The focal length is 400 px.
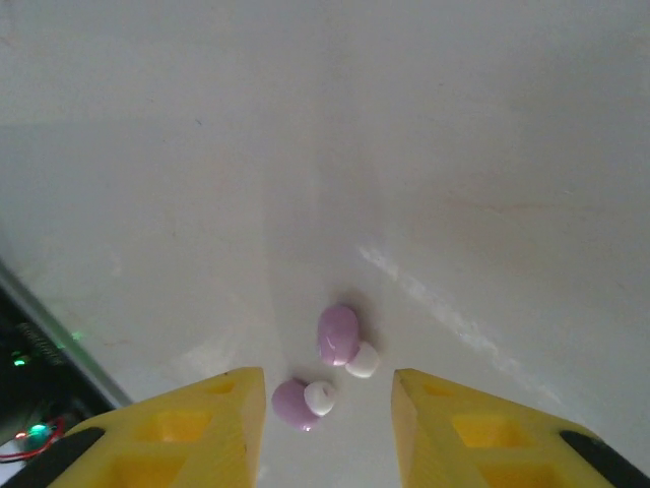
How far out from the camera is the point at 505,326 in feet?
0.388

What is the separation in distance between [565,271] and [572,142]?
0.111ft

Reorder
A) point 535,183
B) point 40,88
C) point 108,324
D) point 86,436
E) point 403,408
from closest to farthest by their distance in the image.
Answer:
point 86,436
point 403,408
point 535,183
point 40,88
point 108,324

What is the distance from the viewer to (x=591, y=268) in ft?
0.336

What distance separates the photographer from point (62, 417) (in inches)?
10.81

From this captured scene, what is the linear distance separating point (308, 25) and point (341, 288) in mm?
85

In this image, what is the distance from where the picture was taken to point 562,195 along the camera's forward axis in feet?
0.330

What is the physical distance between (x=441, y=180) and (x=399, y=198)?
0.014 metres

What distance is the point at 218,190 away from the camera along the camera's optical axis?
155 millimetres

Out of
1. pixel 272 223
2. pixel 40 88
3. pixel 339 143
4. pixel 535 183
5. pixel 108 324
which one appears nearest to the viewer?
pixel 535 183

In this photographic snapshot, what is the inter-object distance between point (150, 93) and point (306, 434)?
6.22 inches

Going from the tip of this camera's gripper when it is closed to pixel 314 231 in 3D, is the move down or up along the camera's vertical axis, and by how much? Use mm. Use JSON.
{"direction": "up", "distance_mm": 38}

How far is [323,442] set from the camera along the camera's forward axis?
17.2 cm

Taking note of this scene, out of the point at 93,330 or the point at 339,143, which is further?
the point at 93,330

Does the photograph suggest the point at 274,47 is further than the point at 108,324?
No

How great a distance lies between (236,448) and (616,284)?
9.9 centimetres

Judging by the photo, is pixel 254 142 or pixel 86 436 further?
pixel 254 142

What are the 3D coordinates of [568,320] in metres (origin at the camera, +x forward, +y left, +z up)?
(0.109, -0.068, -0.022)

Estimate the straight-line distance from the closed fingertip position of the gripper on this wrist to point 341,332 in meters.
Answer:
0.044

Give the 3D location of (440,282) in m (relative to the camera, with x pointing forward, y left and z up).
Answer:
(0.123, -0.037, -0.012)

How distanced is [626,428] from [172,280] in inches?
6.96

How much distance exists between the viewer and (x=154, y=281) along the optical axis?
0.635 feet

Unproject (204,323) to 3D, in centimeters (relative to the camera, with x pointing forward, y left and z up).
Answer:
(18.5, 5.5, -3.8)

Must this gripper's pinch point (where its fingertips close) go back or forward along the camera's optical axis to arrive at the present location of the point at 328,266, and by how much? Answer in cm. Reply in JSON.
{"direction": "forward", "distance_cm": 4.8}

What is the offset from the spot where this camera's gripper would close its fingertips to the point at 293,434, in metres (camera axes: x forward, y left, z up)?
(0.087, 0.015, -0.053)

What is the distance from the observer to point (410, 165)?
0.382 feet

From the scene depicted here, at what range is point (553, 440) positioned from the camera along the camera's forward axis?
2.37 inches
